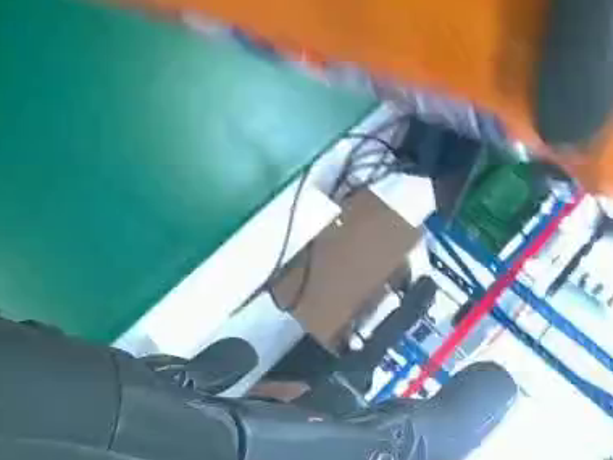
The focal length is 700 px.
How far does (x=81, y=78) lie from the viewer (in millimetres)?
475

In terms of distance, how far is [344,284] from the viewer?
98.4 centimetres

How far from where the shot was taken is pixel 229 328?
3.263 ft

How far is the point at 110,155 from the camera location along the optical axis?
546 mm

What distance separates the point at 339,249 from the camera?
3.244 feet

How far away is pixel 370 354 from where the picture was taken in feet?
3.446

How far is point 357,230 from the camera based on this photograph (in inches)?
38.84

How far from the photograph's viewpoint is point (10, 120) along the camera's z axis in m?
0.458

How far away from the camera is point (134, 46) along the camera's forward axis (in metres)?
0.491
